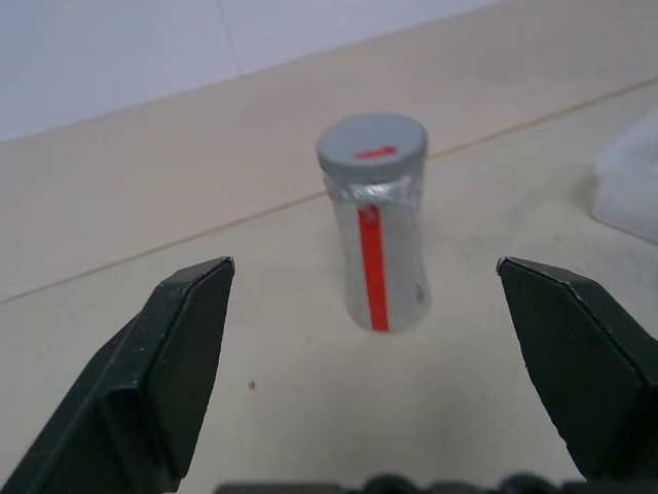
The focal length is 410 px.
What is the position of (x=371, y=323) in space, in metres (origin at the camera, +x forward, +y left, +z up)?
(0.214, -0.022, -0.040)

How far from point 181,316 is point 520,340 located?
0.075 m

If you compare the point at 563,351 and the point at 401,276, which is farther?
the point at 401,276

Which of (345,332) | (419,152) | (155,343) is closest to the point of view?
(155,343)

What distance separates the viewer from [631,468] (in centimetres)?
6.3

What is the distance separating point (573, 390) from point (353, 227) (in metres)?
0.114

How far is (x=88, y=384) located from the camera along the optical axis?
0.196ft

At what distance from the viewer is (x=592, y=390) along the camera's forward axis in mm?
68

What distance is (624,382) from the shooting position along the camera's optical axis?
0.201 feet

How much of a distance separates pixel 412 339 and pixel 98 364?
170 millimetres

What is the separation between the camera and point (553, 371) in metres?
0.080

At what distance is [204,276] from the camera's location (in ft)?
0.275

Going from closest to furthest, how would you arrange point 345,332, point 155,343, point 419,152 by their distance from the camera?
1. point 155,343
2. point 419,152
3. point 345,332

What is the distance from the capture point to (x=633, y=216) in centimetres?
24.1

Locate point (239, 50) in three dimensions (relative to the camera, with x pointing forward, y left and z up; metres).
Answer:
(0.612, 0.137, 0.301)

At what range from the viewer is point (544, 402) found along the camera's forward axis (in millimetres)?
83

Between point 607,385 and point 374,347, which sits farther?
point 374,347

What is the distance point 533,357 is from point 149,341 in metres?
0.078

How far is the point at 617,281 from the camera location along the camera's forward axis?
0.219 meters

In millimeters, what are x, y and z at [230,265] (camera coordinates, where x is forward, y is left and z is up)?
(101, 24, -4)

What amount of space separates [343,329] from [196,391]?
152mm

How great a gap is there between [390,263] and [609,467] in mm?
124

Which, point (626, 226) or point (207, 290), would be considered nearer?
point (207, 290)
